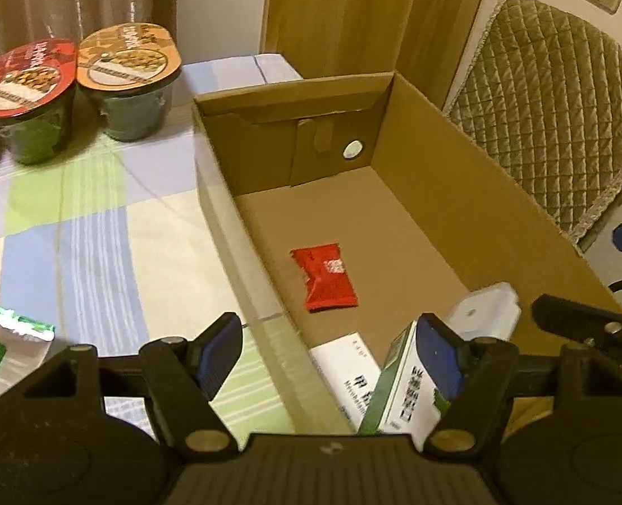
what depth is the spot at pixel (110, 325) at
330 millimetres

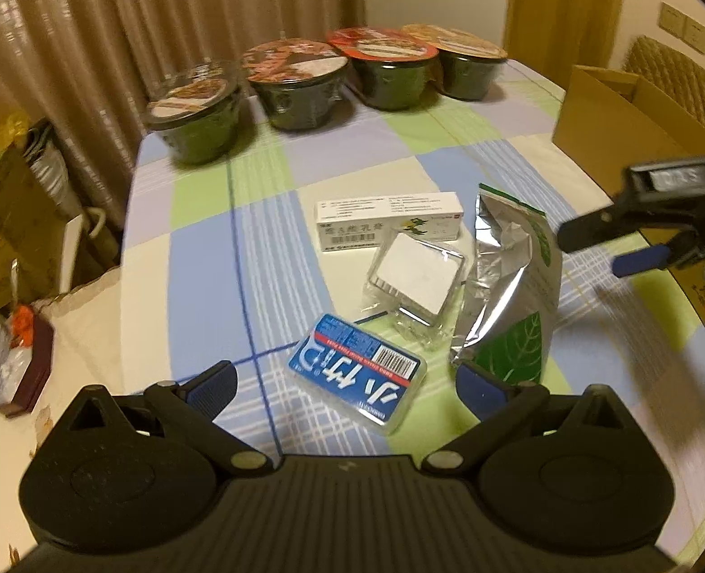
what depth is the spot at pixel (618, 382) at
208 millimetres

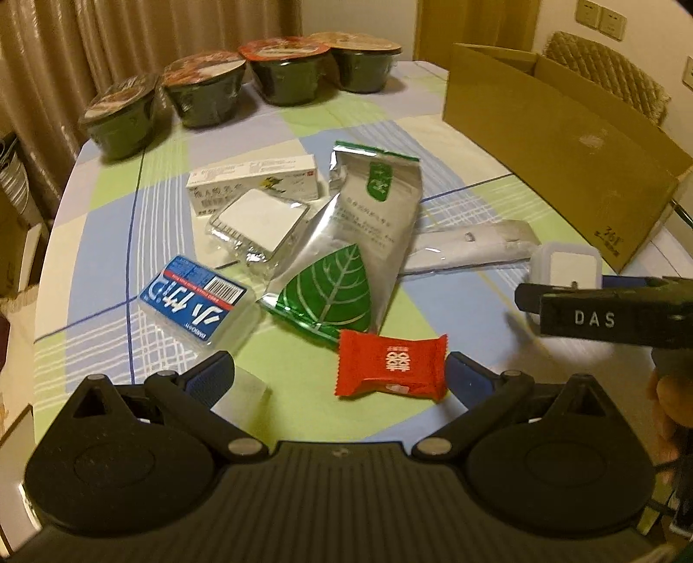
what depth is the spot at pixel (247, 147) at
386 millimetres

